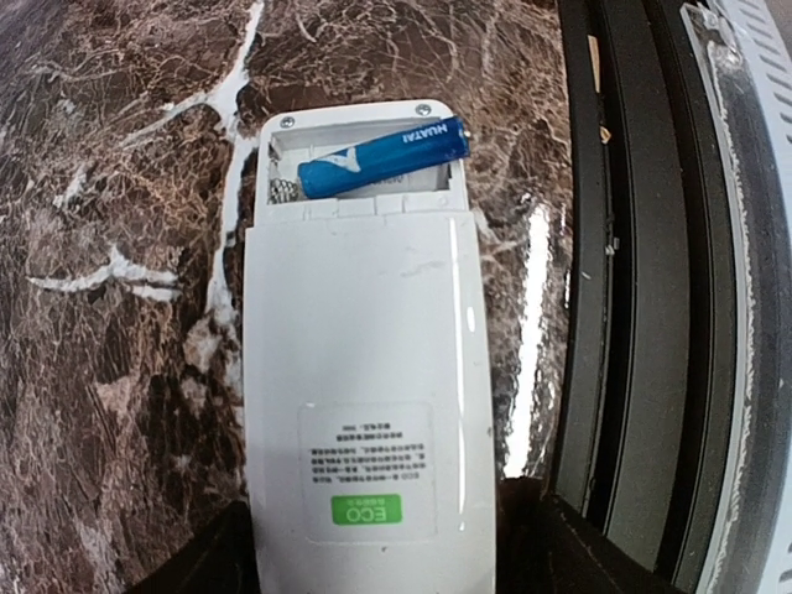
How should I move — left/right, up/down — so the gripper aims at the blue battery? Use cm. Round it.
Right by 0 centimeters, up by 8 centimeters.

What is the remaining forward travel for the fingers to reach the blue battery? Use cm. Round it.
4 centimeters.

